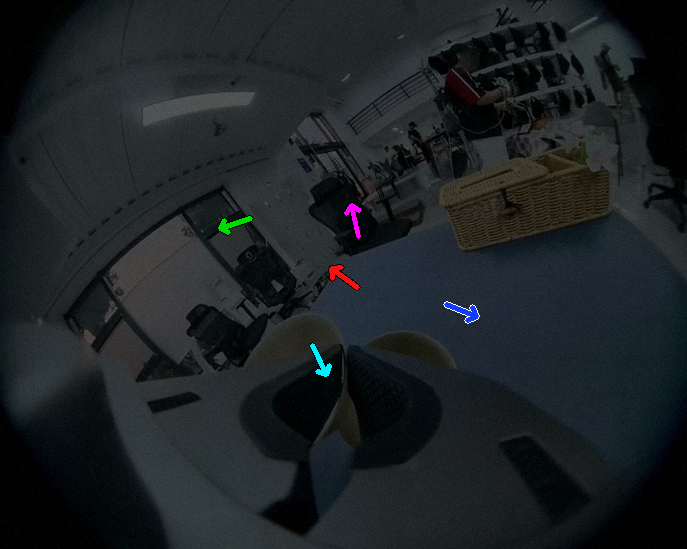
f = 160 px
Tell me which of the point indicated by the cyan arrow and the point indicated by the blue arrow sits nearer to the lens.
The point indicated by the cyan arrow is closer to the camera.
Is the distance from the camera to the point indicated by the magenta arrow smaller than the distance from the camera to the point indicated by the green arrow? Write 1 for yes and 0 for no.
1
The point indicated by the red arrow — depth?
Roughly 3.06 m from the viewpoint.
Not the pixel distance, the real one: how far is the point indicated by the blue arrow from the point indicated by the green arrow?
I get 3.63 m.
